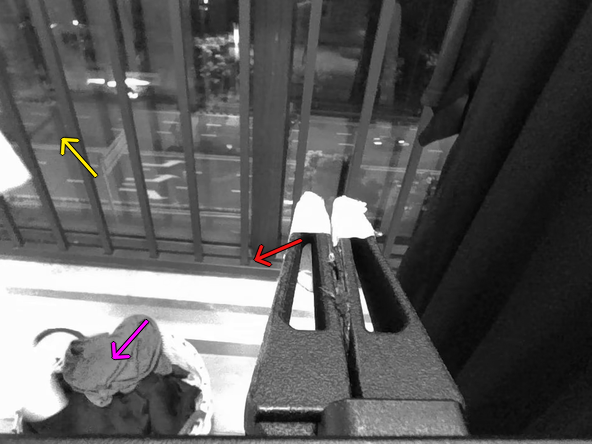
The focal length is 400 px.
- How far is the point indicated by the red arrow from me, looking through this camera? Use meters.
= 1.164
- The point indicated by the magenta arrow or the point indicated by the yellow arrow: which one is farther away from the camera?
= point indicated by the yellow arrow
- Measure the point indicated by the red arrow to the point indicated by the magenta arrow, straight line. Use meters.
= 0.463
